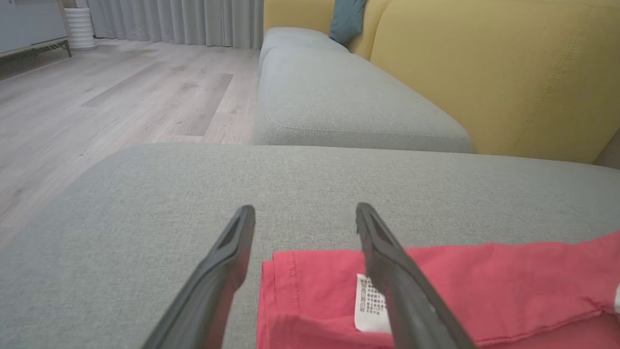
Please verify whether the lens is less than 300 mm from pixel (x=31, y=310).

yes

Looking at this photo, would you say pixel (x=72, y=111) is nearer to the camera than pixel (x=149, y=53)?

yes

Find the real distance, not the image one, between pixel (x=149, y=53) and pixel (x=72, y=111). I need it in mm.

1631

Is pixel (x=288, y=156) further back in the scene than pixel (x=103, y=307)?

yes

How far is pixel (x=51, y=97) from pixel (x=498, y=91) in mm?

2113

